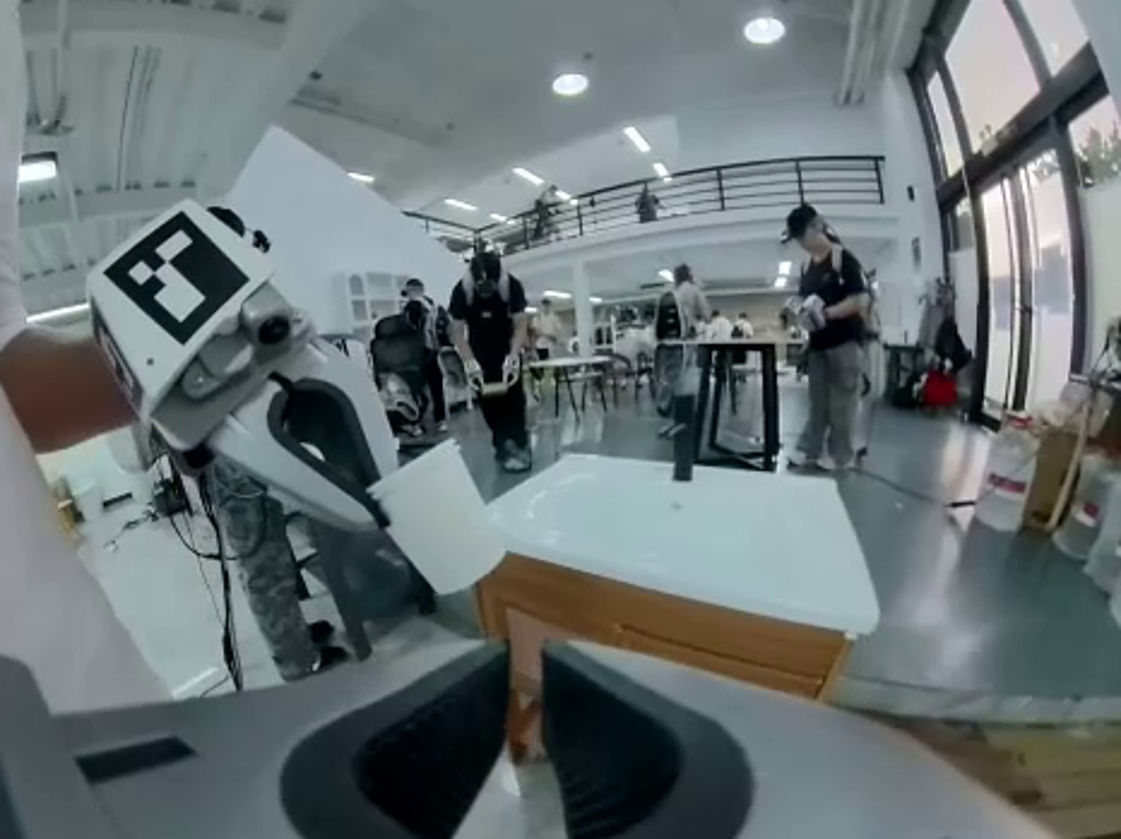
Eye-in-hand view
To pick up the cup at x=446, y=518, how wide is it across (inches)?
2.3

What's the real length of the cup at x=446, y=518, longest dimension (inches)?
3.4

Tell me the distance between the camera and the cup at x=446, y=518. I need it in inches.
8.2

